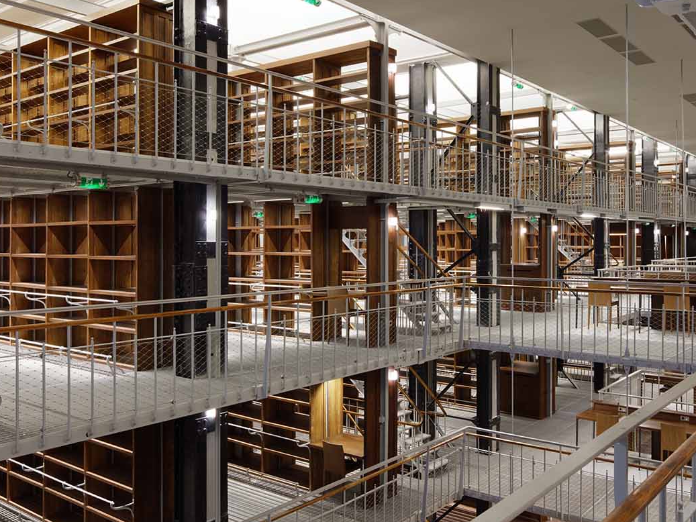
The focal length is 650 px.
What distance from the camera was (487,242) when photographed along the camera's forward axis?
27.9 ft

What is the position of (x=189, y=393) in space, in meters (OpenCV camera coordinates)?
(-1.09, 0.92, 4.64)

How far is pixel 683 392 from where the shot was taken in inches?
54.0

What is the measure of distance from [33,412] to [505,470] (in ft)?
18.0

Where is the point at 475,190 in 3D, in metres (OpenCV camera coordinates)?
(1.61, -0.88, 8.03)

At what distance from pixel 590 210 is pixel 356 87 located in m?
3.69

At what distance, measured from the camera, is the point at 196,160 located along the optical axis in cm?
491

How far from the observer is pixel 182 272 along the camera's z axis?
519 centimetres

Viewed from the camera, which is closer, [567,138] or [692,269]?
[692,269]

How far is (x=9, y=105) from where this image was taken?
6.21 m

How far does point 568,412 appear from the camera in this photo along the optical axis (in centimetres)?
1035

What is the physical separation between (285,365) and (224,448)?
901mm

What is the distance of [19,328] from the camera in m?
3.05

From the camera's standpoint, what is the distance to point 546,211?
8519mm

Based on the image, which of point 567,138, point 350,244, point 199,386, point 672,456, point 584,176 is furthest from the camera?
point 567,138

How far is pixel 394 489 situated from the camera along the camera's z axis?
664cm

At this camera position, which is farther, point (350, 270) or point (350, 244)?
point (350, 270)

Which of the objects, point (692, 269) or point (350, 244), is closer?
point (350, 244)

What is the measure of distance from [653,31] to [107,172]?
546 centimetres

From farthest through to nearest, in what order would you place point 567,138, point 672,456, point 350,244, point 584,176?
point 567,138, point 584,176, point 350,244, point 672,456

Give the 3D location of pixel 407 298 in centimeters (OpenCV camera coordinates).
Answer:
(78, 49, 834)

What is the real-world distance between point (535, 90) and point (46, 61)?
7686mm

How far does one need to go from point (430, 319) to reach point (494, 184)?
2288 millimetres
